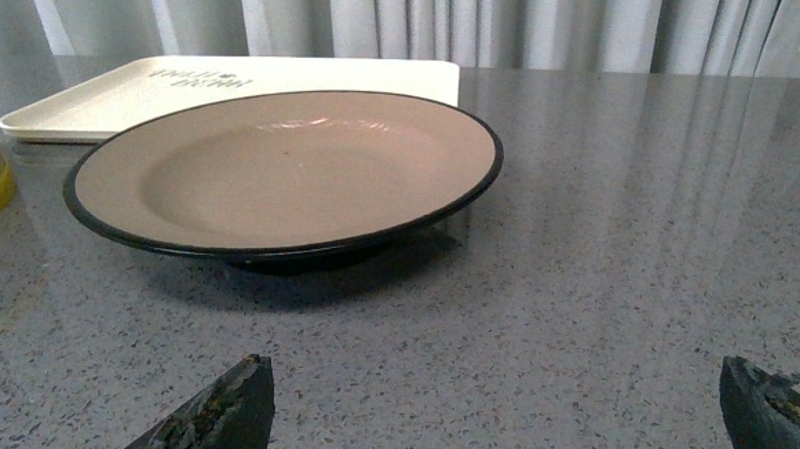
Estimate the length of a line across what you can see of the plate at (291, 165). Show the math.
Physical size ≈ 20.7 cm
Edge pixels: (64, 203), (502, 161)
Size in pixels = √((502 - 64)² + (203 - 161)²) = 440 px
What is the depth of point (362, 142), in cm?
37.2
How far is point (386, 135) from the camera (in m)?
0.37
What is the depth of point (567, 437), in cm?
19.0
